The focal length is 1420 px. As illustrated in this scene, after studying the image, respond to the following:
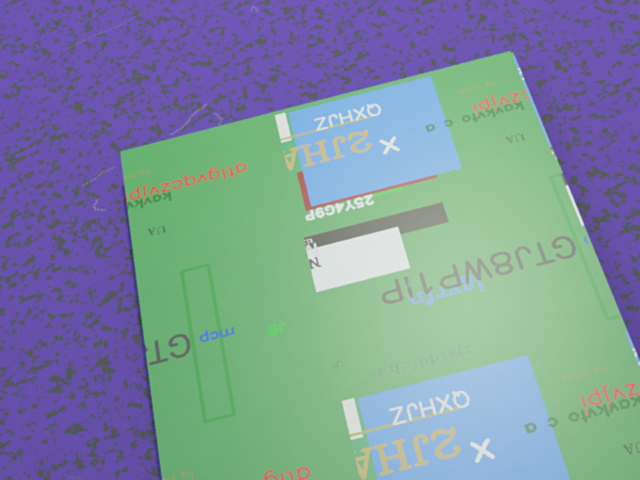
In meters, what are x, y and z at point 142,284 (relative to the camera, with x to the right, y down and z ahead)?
(-0.063, 0.016, 0.502)

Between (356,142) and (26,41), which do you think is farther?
(26,41)

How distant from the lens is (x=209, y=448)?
455 mm

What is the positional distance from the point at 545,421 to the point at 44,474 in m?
0.17

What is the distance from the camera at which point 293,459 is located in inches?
17.58

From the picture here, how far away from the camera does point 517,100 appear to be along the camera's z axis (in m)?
0.53

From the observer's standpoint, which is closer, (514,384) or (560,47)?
(514,384)

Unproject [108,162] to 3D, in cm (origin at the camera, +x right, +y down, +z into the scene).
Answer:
(-8.4, -3.1, 56.1)

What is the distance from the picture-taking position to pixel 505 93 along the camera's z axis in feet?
1.74

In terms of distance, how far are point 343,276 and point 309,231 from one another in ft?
0.08

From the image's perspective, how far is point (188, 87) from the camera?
581 millimetres

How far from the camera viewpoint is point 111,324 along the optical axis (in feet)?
1.67

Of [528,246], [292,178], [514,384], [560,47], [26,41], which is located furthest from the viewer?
[26,41]

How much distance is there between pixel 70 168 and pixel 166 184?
0.173ft

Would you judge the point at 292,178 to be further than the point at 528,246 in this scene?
Yes

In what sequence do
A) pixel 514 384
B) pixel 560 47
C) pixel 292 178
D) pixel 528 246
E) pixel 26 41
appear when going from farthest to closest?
pixel 26 41, pixel 560 47, pixel 292 178, pixel 528 246, pixel 514 384

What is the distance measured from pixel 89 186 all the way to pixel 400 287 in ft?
0.47

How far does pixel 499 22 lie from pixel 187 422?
217mm

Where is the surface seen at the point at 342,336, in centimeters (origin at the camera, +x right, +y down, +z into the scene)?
(0.7, 3.2, 47.3)

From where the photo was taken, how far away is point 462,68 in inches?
21.37

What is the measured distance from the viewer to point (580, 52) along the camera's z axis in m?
0.56

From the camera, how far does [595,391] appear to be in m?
0.44

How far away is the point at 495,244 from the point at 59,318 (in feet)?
0.52
